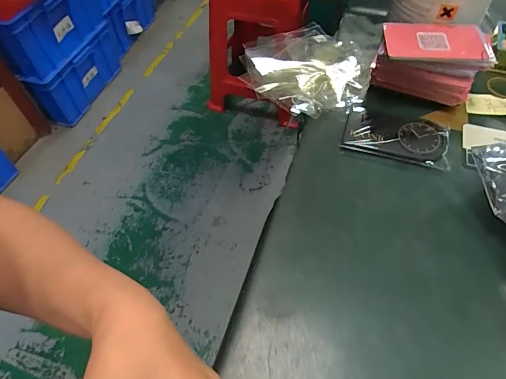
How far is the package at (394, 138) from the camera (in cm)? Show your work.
Endpoints: (345, 125), (448, 147)
Physical span ≈ 9.8 cm
Span in pixels = sqrt((448 - 345)^2 + (147 - 125)^2) = 105 px
Focal length ≈ 370 px
Distance from the camera = focal length * physical span / span in pixels = 370 * 9.8 / 105 = 34.5 cm
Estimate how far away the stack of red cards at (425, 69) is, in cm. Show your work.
Endpoints: (375, 62), (496, 62)
Physical span ≈ 12.0 cm
Span in pixels = 496 - 375 = 121 px
Distance from the camera = focal length * physical span / span in pixels = 370 * 12.0 / 121 = 36.7 cm
